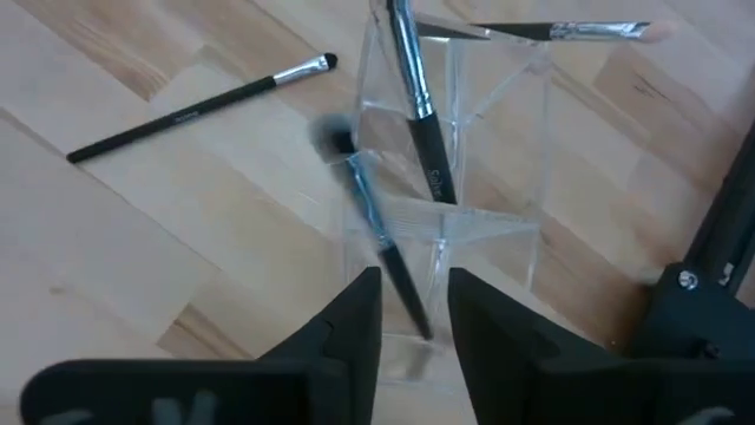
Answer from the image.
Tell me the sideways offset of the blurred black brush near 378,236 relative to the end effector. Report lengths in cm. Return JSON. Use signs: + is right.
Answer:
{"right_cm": -1.1}
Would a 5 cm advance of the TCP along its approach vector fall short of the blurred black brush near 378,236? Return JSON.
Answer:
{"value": true}
